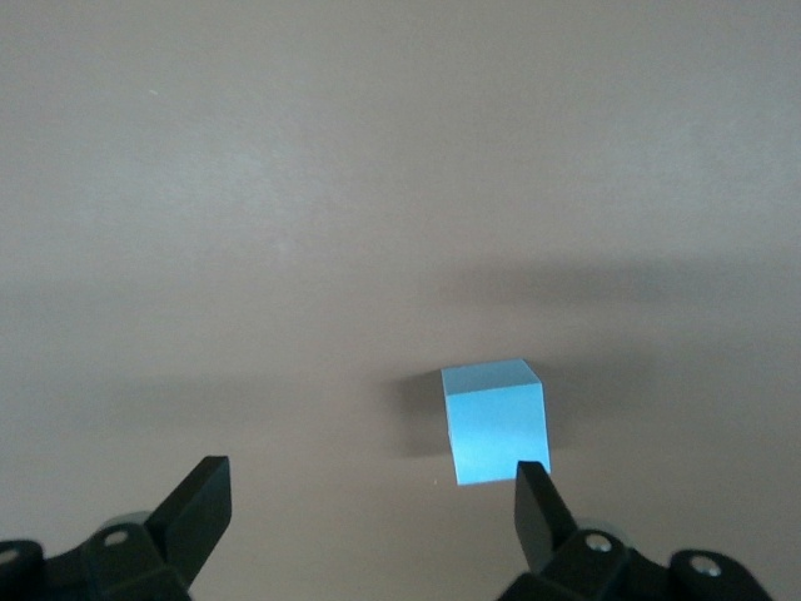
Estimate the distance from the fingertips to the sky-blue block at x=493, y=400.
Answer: 15.5cm
